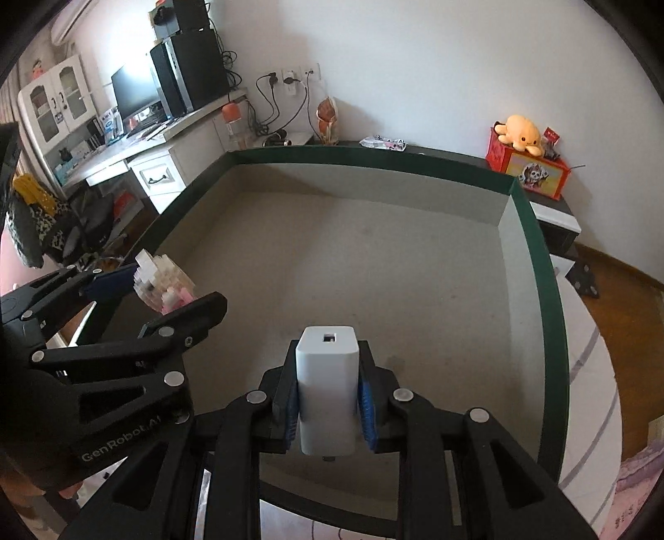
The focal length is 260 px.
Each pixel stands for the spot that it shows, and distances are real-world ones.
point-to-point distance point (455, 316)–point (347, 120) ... 107 cm
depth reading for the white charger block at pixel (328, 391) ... 8 cm
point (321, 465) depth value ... 11 cm
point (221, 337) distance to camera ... 16 cm
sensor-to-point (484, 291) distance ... 16 cm
